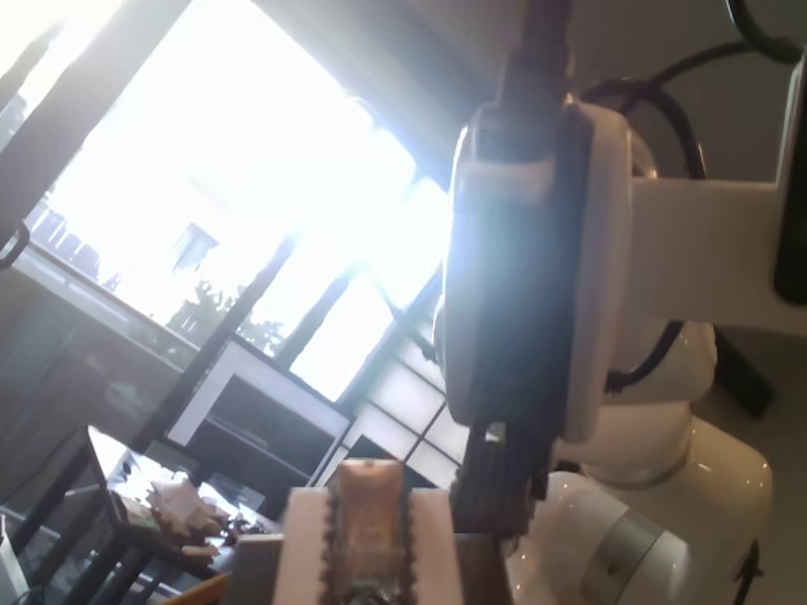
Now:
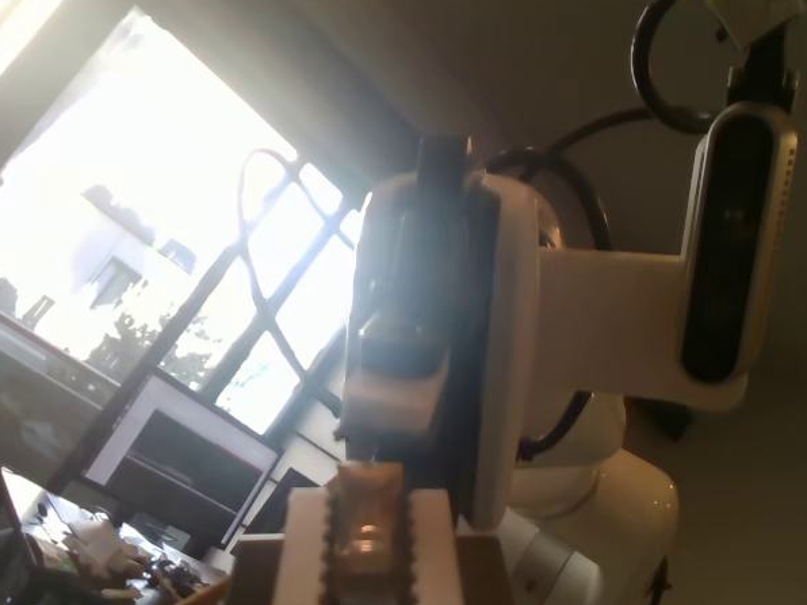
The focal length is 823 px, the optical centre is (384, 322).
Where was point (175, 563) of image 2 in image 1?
[250, 523]
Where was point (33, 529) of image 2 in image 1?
[118, 487]
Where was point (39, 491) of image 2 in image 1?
[124, 451]
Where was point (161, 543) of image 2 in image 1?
[238, 503]
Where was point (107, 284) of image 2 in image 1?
[186, 250]
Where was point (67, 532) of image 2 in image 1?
[149, 490]
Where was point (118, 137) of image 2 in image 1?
[198, 105]
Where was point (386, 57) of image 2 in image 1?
[465, 21]
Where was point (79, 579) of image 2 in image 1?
[160, 536]
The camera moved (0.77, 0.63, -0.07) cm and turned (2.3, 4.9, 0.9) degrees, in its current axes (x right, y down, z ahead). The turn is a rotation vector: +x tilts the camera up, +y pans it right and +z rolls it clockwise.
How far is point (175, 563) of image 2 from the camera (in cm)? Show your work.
Match in image 1: (250, 523)
Lens distortion: small
Without the rotation = (250, 523) rotated by (-2.3, -4.9, -0.9) degrees = (178, 565)
Shift in x = 178 - 175 = 3 px, too small to triangulate
Depth by eye: about 232.2 cm
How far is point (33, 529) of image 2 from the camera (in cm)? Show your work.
Match in image 1: (118, 487)
Lens distortion: small
Without the rotation = (118, 487) rotated by (-2.3, -4.9, -0.9) degrees = (38, 533)
Shift in x = 38 - 33 = 5 px, too small to triangulate
Depth by eye: about 192.5 cm
